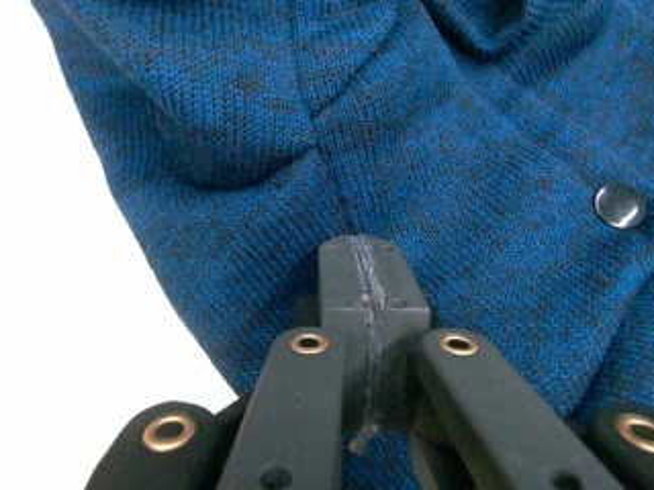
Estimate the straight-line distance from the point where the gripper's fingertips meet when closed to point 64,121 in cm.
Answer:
11.2

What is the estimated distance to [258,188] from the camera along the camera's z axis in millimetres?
106

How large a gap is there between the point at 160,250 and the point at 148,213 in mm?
11

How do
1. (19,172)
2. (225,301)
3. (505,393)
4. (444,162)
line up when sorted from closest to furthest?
(505,393) < (225,301) < (444,162) < (19,172)

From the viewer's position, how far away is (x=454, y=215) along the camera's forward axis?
11.0 cm

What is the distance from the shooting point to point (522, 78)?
0.465ft

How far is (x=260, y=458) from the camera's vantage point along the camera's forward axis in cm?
5.1

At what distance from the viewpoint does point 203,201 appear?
0.356ft

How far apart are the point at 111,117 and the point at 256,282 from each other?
60 mm

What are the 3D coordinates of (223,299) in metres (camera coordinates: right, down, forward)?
(-0.023, 0.012, 0.099)

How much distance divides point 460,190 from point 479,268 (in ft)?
0.078

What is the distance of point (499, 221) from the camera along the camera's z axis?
109 millimetres

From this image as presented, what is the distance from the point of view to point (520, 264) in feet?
0.337

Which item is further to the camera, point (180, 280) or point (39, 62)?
point (39, 62)

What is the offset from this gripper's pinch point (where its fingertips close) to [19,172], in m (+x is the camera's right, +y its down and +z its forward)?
(-0.106, -0.031, 0.026)

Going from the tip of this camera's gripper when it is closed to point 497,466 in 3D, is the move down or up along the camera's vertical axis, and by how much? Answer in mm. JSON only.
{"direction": "down", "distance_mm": 18}

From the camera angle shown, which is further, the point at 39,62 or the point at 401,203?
the point at 39,62

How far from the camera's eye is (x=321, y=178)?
10.5cm

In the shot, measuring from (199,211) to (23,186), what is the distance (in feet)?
0.241

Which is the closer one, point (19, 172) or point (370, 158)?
point (370, 158)

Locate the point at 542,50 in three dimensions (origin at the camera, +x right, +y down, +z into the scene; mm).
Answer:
(69, -62, 142)

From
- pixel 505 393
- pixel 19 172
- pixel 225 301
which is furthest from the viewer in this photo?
pixel 19 172

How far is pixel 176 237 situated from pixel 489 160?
3.34 inches

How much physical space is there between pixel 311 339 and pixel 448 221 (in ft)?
0.172

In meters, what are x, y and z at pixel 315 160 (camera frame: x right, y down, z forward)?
(-0.003, -0.020, 0.106)

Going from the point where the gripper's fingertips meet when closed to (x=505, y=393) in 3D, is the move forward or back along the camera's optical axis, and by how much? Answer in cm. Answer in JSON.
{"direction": "back", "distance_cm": 5.2}

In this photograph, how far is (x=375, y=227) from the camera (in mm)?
105
